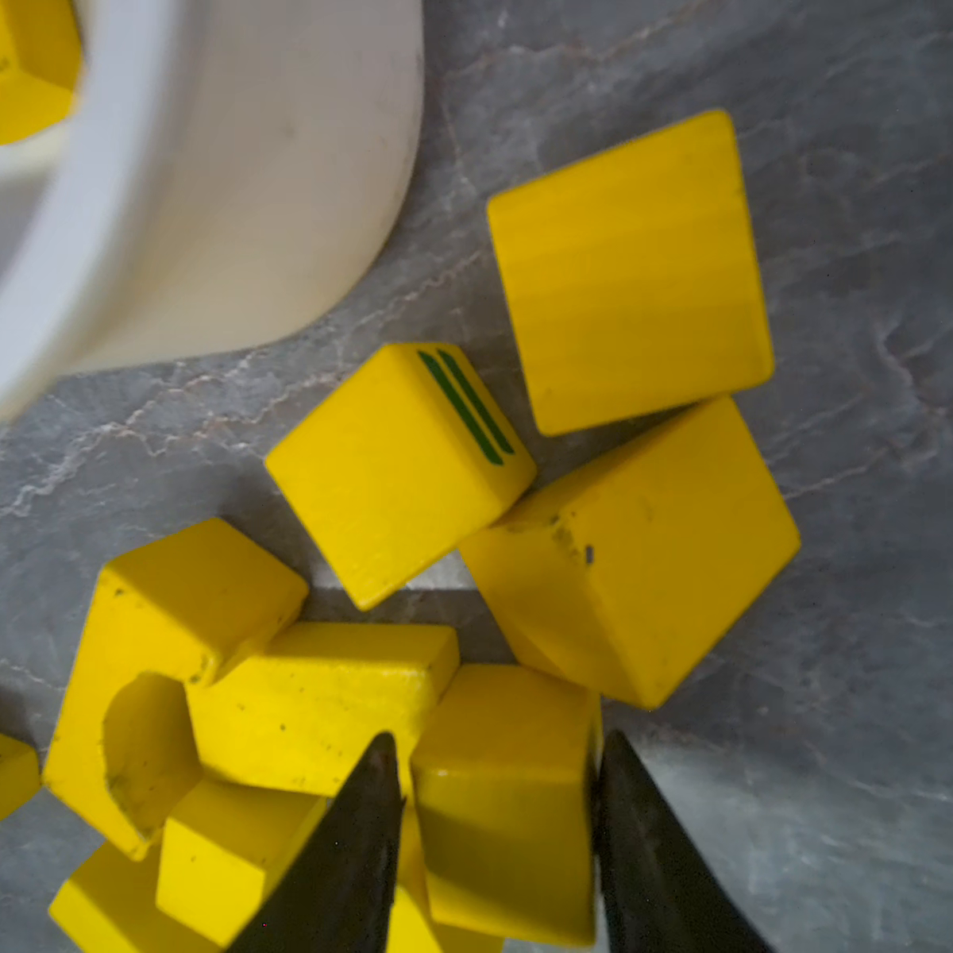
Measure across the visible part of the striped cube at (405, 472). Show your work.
Actual size ~ 2.8 cm
Opposite edges: (343, 383), (456, 545)
Size in the image = sqrt((456 - 343)**2 + (545 - 383)**2) = 198 px
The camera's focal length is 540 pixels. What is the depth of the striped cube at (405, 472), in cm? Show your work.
Depth = focal length * actual size / size in the image = 540 * 2.8 / 198 = 7.6 cm
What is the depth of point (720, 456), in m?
0.087
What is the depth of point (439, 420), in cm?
7.6
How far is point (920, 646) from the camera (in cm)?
9.2
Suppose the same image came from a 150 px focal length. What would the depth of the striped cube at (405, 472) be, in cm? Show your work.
Depth = focal length * actual size / size in the image = 150 * 2.8 / 198 = 2.1 cm
